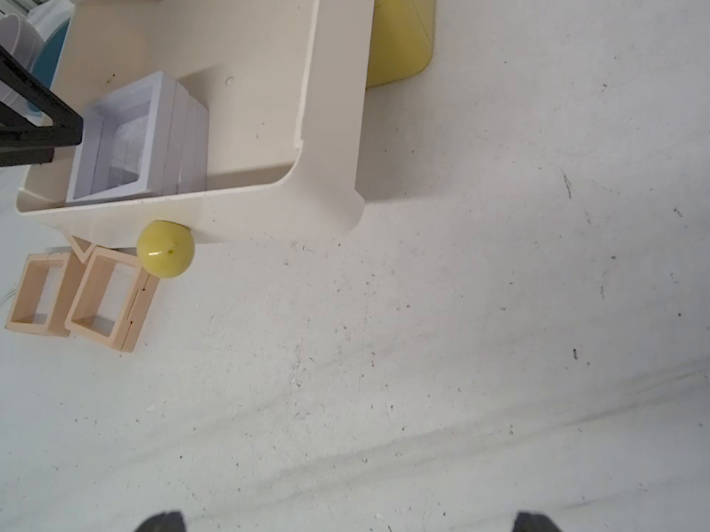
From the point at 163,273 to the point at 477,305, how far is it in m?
0.17

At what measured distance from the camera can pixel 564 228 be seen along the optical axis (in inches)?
10.40

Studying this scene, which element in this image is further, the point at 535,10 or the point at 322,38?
the point at 535,10

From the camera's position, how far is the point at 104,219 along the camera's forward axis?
0.26m

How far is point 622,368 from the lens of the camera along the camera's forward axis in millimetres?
233

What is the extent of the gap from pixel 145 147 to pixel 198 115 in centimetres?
4.1

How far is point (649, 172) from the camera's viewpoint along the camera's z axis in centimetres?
25.4

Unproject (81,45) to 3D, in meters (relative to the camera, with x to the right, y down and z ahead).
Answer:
(-0.176, -0.132, 0.309)

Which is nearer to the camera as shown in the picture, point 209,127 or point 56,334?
point 209,127

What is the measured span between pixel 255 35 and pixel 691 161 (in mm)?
247

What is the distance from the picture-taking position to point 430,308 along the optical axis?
28.3 centimetres

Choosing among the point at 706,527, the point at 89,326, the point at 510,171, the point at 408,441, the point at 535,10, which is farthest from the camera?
the point at 89,326

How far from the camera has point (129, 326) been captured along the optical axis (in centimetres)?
38.0

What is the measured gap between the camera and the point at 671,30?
0.27 m

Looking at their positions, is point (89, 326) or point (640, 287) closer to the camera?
point (640, 287)

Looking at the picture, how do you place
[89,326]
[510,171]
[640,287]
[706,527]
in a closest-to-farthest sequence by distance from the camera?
[706,527] → [640,287] → [510,171] → [89,326]

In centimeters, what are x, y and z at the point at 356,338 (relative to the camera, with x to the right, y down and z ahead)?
(0.0, 4.1, 29.9)

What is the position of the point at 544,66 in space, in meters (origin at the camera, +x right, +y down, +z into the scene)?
(0.115, -0.113, 0.298)

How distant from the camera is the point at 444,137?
1.032 feet

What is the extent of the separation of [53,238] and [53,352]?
118 mm

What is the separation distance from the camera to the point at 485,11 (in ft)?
1.08

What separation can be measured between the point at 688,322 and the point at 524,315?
2.84 inches

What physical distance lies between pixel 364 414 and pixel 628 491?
133mm
